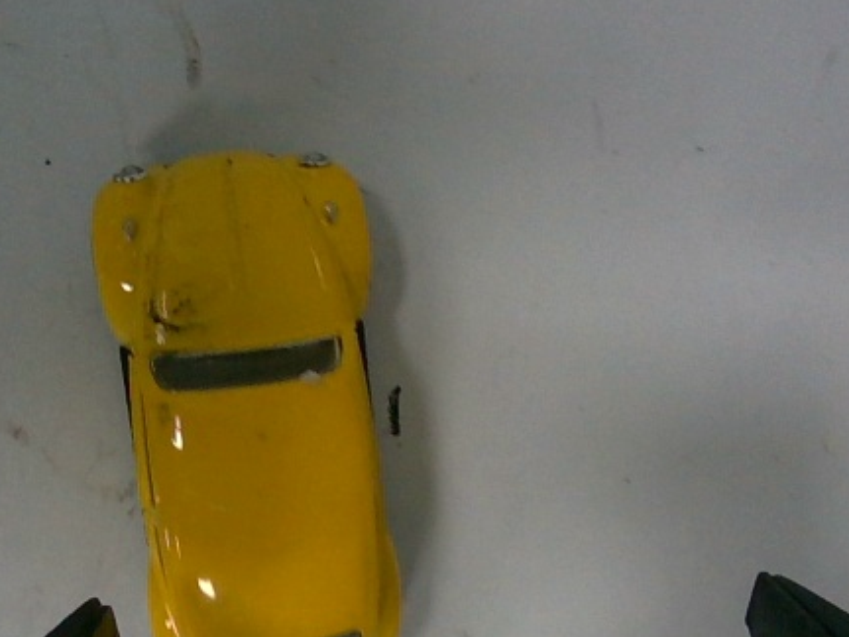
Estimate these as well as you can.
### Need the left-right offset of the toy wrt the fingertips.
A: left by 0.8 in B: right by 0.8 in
A

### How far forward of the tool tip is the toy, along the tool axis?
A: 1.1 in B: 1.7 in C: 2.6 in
A

